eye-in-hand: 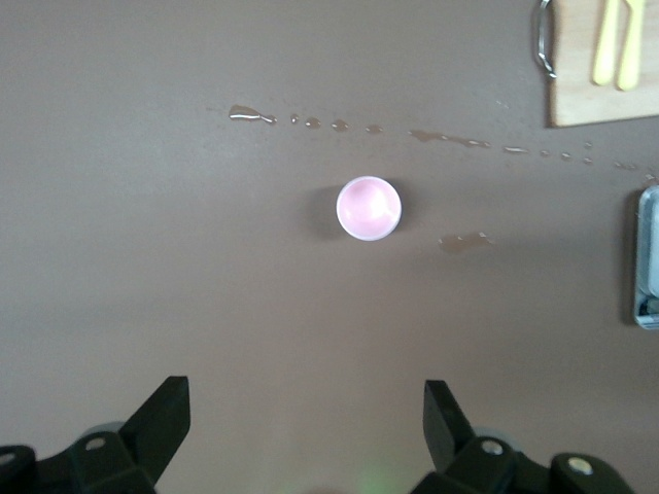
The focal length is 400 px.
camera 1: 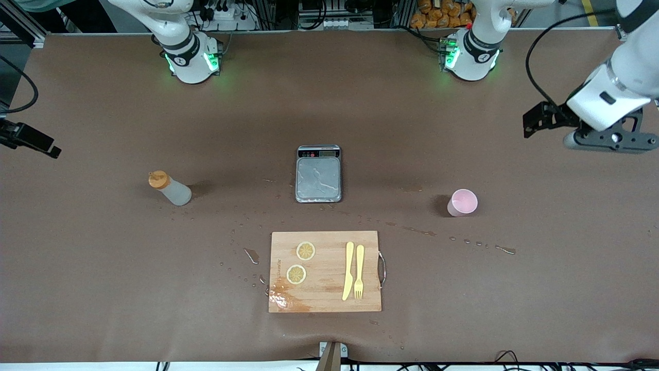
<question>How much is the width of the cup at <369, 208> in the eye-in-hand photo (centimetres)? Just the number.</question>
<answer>8.2</answer>
